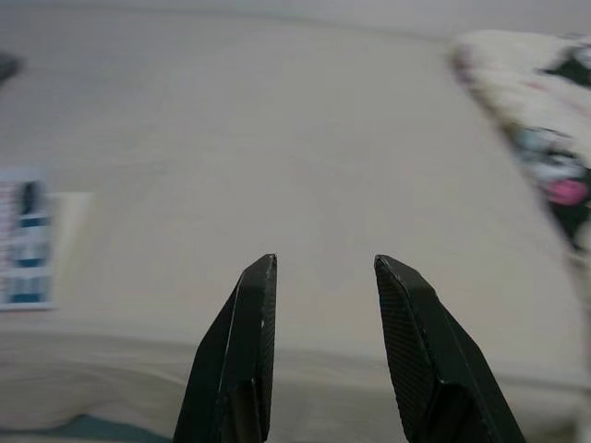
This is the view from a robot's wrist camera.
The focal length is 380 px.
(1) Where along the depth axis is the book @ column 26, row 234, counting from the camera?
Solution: Around 0.394 m.
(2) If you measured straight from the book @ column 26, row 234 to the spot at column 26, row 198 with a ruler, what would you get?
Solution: Around 0.038 m.
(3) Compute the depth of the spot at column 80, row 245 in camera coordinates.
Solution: Around 0.433 m.
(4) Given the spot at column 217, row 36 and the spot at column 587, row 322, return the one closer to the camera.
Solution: The spot at column 587, row 322.
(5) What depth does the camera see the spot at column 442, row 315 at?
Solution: Around 0.078 m.
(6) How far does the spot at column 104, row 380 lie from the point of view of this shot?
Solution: Around 0.392 m.
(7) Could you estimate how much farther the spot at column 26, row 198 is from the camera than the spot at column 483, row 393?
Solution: Around 0.331 m.
